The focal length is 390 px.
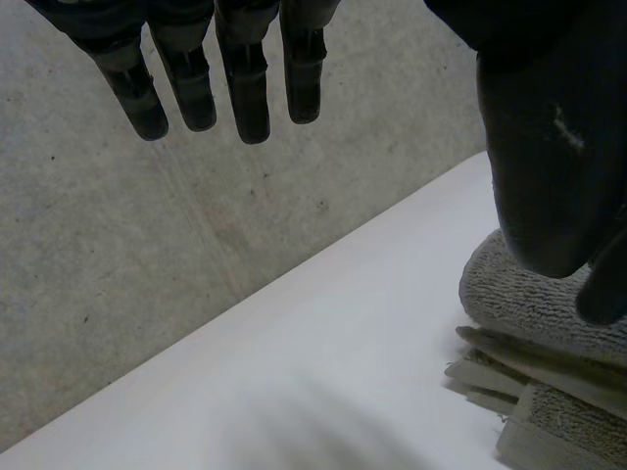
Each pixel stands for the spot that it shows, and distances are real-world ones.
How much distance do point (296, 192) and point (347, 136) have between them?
15.7 cm

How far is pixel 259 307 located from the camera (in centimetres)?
57.9

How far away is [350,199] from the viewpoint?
74.9 centimetres

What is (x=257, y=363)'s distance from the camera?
1.351ft

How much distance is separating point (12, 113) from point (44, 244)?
177 millimetres

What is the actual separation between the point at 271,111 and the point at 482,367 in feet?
1.831

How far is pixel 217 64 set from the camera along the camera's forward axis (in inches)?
24.57

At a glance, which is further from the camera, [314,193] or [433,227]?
[314,193]

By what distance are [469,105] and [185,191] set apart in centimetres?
68.5

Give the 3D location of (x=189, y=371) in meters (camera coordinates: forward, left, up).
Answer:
(0.474, 0.154, -0.165)

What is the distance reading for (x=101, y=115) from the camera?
21.68 inches

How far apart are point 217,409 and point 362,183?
1.705ft

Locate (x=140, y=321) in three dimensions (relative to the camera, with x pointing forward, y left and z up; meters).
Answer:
(0.577, 0.262, -0.126)

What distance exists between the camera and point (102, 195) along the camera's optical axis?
552mm

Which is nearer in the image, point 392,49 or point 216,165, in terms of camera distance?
point 216,165

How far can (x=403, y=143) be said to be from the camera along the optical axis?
0.810m

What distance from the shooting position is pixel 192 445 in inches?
12.73

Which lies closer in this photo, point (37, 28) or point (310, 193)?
point (37, 28)

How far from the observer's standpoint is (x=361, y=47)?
759 mm

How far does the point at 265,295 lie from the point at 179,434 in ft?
0.946

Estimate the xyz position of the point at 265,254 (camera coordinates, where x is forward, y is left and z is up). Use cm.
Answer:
(67.0, 8.4, -2.7)
